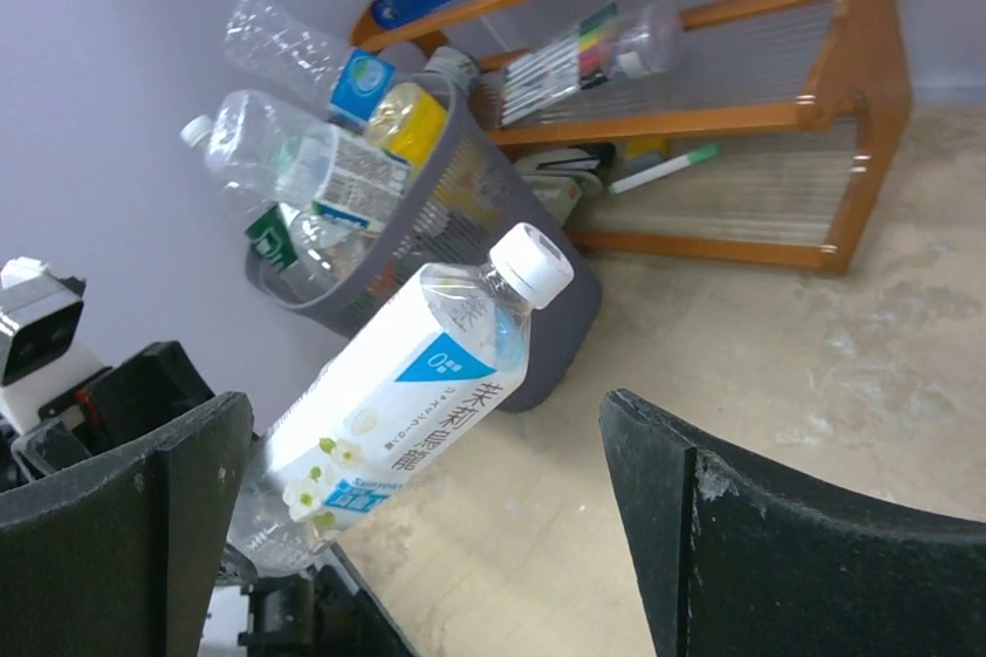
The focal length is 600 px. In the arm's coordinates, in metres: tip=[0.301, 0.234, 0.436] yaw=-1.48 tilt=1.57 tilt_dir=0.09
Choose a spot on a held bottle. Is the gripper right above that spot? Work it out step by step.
Held bottle: pixel (414, 384)
Where the gripper would land: (833, 652)
Gap right in the image ≈ -0.040 m
Gap up in the image ≈ 0.043 m
Image right, in the arm's axes = (cos(yaw), sin(yaw)) = (cos(-1.48), sin(-1.48)) = (0.091, -0.996)
Image up, in the arm's axes = (-sin(yaw), cos(yaw)) = (0.996, 0.091)
Move = gap right * image right + gap up * image up = -0.040 * (0.091, -0.996) + 0.043 * (0.996, 0.091) = (0.039, 0.044) m
New position = tip + move = (0.301, 0.234) + (0.039, 0.044) = (0.340, 0.278) m
Length of the move = sqrt(0.039^2 + 0.044^2) = 0.059 m
Lined up (within 0.02 m)? 0.059 >= 0.02, so no
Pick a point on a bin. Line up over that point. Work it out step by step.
Bin: pixel (462, 192)
Where the gripper would land: (833, 652)
Gap right in the image ≈ -0.098 m
Gap up in the image ≈ 0.323 m
Image right, in the arm's axes = (cos(yaw), sin(yaw)) = (cos(-1.48), sin(-1.48)) = (0.091, -0.996)
Image up, in the arm's axes = (-sin(yaw), cos(yaw)) = (0.996, 0.091)
Move = gap right * image right + gap up * image up = -0.098 * (0.091, -0.996) + 0.323 * (0.996, 0.091) = (0.313, 0.127) m
New position = tip + move = (0.301, 0.234) + (0.313, 0.127) = (0.614, 0.361) m
Length of the move = sqrt(0.313^2 + 0.127^2) = 0.338 m
Lined up to begin with (within 0.02 m)? 0.338 >= 0.02, so no
